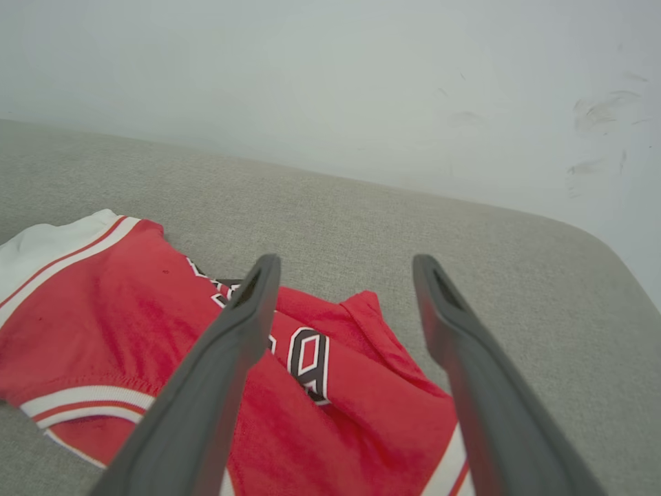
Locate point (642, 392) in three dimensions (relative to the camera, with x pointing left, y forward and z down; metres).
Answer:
(-0.247, 0.248, 0.115)

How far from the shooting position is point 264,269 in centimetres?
10.0

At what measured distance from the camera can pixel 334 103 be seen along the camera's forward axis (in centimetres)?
55.5

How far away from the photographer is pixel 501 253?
0.356m

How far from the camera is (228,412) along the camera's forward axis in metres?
0.069

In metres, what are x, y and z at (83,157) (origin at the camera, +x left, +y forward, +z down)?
(0.314, 0.428, -0.116)

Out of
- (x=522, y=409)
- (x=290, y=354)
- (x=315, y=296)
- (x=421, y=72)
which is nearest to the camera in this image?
(x=522, y=409)

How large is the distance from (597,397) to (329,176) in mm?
376

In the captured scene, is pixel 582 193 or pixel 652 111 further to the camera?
pixel 582 193

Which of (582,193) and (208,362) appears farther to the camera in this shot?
(582,193)

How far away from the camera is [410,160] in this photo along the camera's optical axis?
23.09 inches

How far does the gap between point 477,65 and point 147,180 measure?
18.86 inches

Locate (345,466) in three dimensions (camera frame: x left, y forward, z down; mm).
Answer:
(-8, 177, 116)

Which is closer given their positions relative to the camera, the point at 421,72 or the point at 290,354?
the point at 290,354

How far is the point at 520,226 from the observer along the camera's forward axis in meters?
0.410

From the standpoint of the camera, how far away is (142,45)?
0.562 meters

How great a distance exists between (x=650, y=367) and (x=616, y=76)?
417 mm

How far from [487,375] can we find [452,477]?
0.159 metres

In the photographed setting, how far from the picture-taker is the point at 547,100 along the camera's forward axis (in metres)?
0.486

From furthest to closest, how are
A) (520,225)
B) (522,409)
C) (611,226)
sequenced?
(611,226)
(520,225)
(522,409)

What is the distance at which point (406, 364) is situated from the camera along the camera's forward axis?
22.1 cm

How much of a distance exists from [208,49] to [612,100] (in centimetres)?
63.2

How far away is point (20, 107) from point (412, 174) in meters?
0.818
